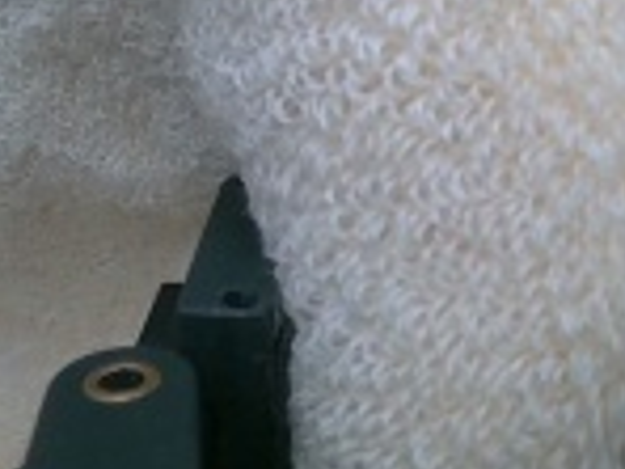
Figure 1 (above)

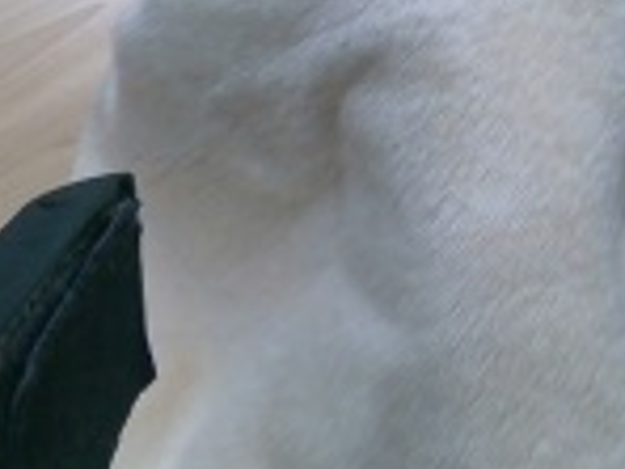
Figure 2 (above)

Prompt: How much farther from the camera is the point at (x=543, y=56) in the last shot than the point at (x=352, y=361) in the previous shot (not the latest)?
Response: 9.4 centimeters

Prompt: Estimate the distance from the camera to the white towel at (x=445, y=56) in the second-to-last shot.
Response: around 7.2 centimeters

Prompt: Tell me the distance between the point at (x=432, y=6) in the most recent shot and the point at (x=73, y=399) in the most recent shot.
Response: around 11.3 centimeters

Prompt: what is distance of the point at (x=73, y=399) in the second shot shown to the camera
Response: around 8.4 centimeters

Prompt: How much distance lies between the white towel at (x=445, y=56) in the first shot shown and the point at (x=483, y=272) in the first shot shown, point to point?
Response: around 1.7 centimeters

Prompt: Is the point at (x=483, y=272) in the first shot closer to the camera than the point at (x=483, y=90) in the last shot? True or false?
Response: true

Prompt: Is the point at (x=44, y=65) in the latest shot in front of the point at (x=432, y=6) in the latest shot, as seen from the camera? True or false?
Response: false

